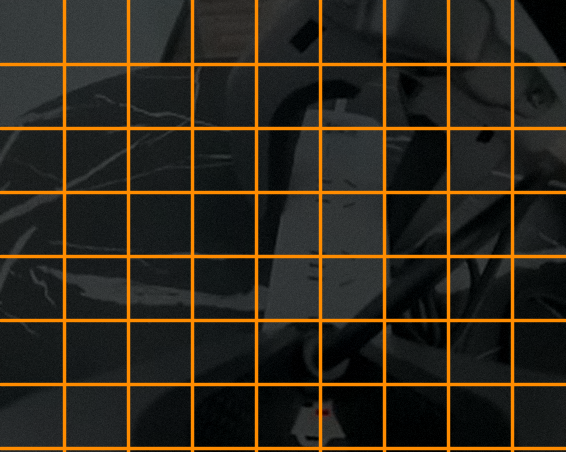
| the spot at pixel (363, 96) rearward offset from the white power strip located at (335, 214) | 83 mm |
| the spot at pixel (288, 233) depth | 144 mm |
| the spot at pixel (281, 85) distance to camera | 106 mm |
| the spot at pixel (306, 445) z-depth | 114 mm |
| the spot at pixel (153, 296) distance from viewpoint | 155 mm |
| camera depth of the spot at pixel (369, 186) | 151 mm |
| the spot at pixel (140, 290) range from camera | 156 mm |
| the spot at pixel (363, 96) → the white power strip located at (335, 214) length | 138 mm |
